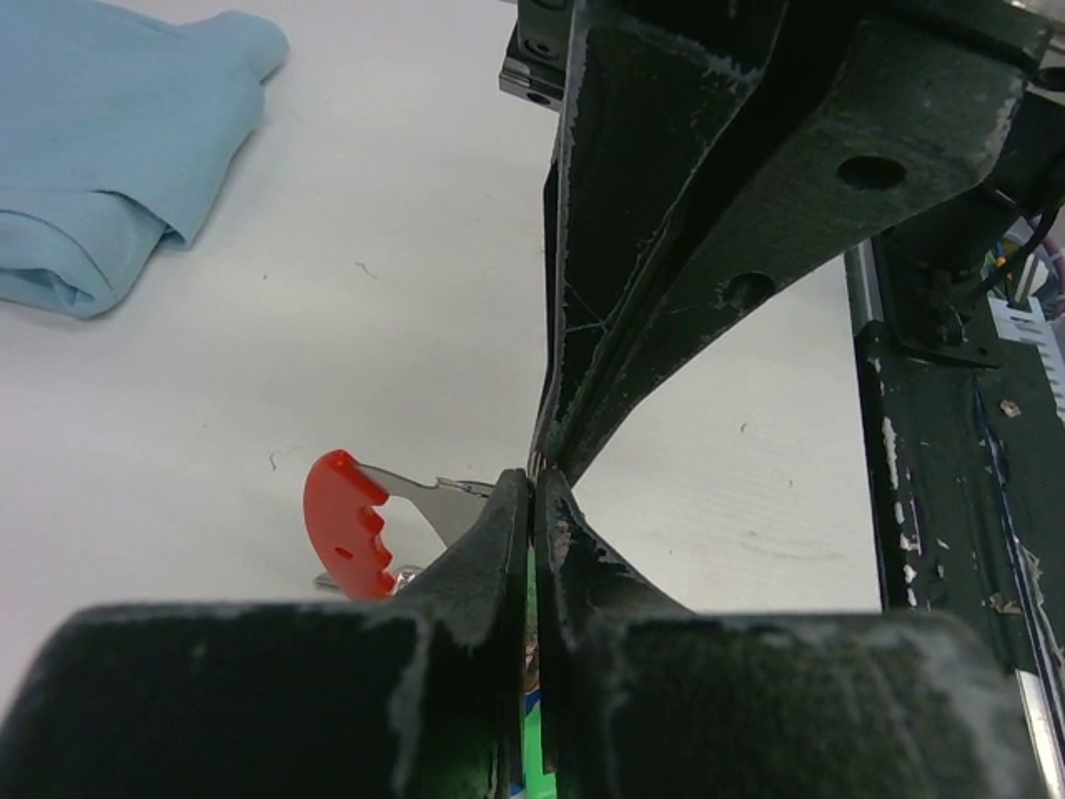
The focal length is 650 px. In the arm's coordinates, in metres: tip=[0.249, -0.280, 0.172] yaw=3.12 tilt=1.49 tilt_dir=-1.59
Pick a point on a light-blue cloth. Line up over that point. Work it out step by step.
Light-blue cloth: at (127, 109)
Spot straight below the gripper: (532, 482)
Gap right in the picture ~ -0.236 m
Gap up in the picture ~ 0.290 m
Picture right, in the arm's axes = (cos(yaw), sin(yaw)) = (cos(3.12), sin(3.12)) = (-1.000, 0.022)
Picture up, in the arm's axes = (-sin(yaw), cos(yaw)) = (-0.022, -1.000)
Move = gap right * picture right + gap up * picture up = -0.236 * (-1.000, 0.022) + 0.290 * (-0.022, -1.000) = (0.230, -0.295) m
Target = tip + move = (0.249, -0.280) + (0.230, -0.295) = (0.479, -0.575) m
Distance to move = sqrt(0.230**2 + (-0.295)**2) = 0.374 m
Lined up already (within 0.02 m)? 0.374 >= 0.02, so no
